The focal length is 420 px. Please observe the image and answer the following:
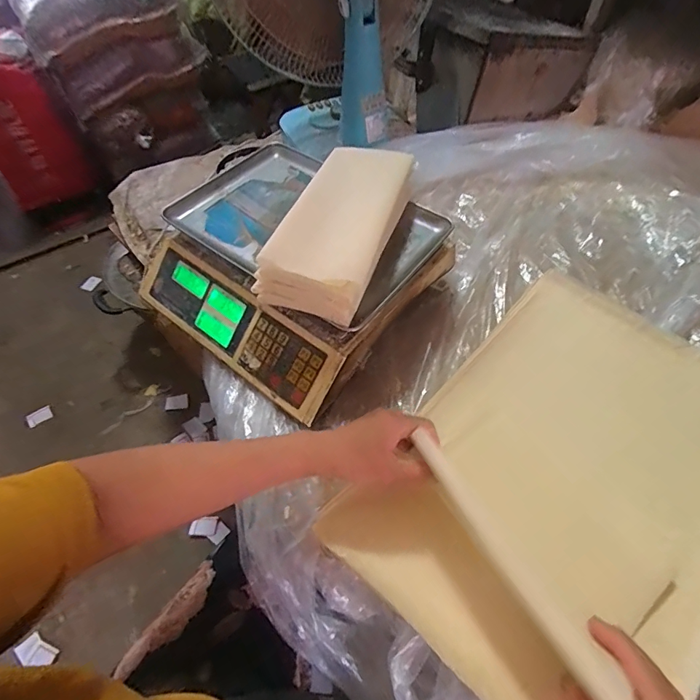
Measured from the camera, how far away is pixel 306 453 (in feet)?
1.274

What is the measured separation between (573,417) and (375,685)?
1.239 ft

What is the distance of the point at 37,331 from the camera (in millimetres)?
1214

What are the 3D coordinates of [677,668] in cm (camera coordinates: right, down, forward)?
(27.4, 26.6, 34.9)

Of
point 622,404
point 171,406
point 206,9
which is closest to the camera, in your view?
point 622,404

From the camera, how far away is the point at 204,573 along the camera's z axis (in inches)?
18.31

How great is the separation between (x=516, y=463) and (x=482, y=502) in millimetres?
61

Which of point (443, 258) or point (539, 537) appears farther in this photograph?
point (443, 258)

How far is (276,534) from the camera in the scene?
44.8cm

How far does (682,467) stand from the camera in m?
0.450

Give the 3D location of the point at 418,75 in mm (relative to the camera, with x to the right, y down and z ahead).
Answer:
(129, -521, 791)

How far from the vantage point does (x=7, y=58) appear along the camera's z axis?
113.6cm

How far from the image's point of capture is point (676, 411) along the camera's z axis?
490 mm

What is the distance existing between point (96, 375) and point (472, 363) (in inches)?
41.16

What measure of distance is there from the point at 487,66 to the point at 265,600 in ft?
2.801

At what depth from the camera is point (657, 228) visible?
2.165 ft

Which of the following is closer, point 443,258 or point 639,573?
point 639,573

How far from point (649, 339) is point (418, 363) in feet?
0.981

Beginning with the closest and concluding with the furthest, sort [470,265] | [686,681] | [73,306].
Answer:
[686,681], [470,265], [73,306]

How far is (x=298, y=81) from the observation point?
1504mm

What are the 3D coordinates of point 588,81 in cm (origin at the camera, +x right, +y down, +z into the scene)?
(44.8, -50.5, 78.3)

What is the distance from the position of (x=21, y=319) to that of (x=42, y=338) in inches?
5.64

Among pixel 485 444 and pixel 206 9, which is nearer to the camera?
pixel 485 444
